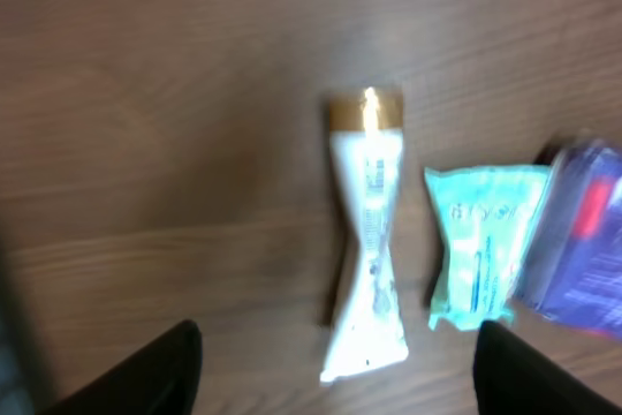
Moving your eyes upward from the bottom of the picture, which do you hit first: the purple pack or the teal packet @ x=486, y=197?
The purple pack
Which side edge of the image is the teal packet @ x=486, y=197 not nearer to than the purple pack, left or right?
Right
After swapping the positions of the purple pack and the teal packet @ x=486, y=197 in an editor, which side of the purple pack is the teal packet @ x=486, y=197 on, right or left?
Right
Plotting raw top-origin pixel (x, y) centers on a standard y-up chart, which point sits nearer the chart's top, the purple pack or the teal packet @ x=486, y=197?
The purple pack
